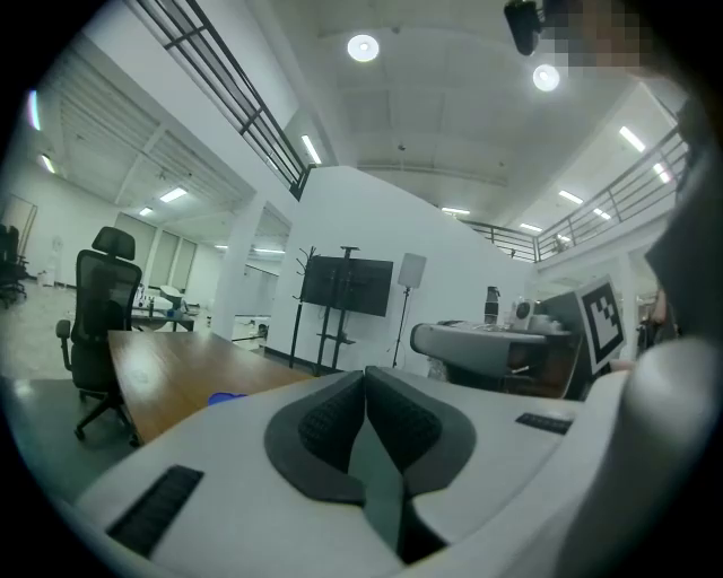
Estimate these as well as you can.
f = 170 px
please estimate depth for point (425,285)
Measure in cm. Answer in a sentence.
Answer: The estimated depth of point (425,285) from the camera is 228.8 centimeters.
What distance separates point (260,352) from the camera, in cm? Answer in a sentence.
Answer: Looking through the camera, point (260,352) is about 246.9 centimeters away.
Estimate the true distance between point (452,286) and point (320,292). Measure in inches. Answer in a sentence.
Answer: The straight-line distance between point (452,286) and point (320,292) is 71.4 inches.
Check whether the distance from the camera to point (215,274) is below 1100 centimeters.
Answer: Yes
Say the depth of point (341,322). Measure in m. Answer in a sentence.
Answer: From where the picture was taken, point (341,322) is about 1.909 meters away.
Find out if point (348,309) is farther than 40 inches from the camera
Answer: Yes
